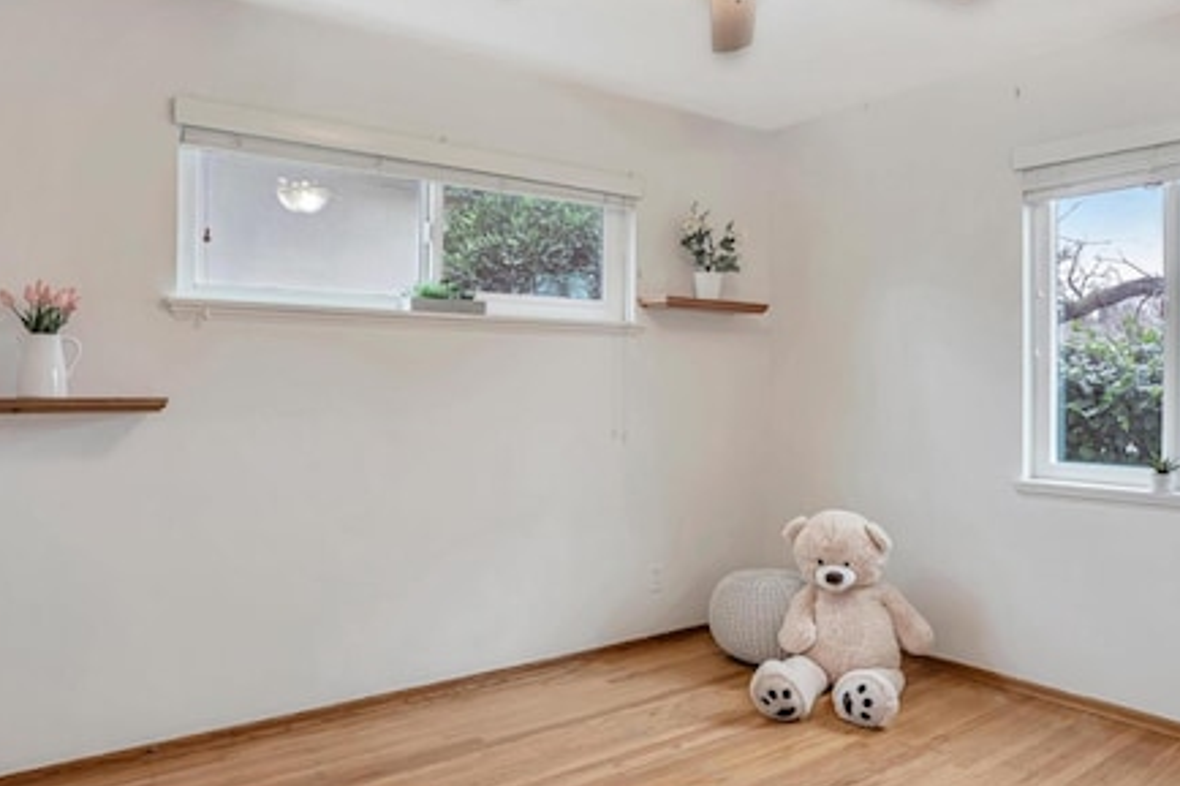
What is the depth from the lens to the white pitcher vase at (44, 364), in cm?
244.3
